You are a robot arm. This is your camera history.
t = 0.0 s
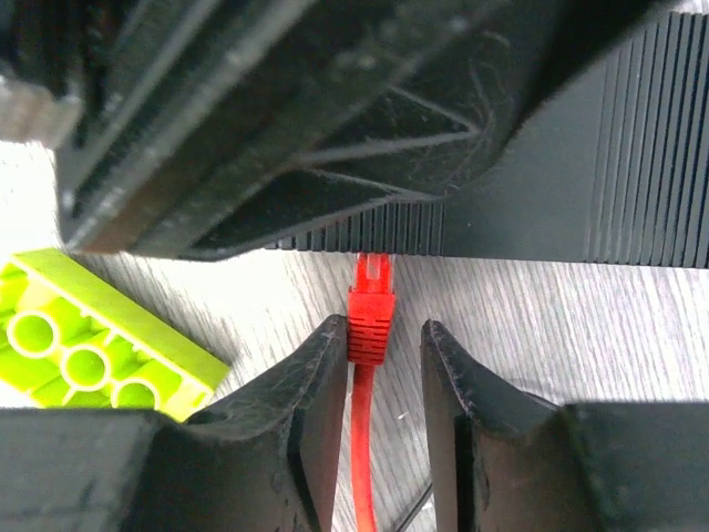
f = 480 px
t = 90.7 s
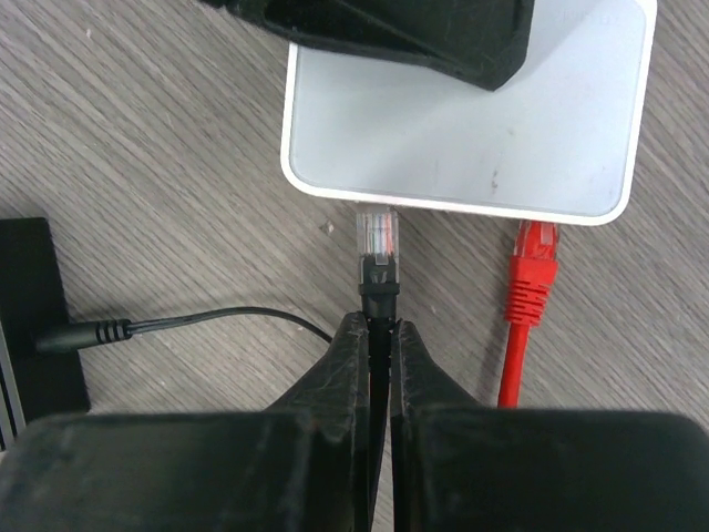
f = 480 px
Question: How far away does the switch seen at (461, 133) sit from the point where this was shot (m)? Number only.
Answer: 0.134

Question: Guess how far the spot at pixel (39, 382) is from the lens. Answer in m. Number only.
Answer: 0.148

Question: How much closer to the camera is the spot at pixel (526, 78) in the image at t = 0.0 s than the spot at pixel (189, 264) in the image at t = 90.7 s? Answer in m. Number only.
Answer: 0.095

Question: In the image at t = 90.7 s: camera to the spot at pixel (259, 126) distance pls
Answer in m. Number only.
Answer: 0.158

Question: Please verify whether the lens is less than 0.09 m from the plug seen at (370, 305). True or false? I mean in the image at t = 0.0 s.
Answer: False.

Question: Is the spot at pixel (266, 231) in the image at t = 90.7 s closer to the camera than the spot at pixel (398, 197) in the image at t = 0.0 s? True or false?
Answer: False.

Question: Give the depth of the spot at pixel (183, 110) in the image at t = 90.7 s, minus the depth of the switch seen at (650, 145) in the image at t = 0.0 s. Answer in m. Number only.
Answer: 0.039

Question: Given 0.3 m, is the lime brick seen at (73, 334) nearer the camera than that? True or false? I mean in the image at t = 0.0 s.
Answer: True.

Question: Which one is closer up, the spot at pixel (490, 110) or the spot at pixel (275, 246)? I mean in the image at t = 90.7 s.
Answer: spot at pixel (490, 110)

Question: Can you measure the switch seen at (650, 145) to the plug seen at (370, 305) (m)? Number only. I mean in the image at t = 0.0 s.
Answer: 0.087

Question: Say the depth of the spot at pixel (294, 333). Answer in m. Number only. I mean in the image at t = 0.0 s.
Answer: 0.155

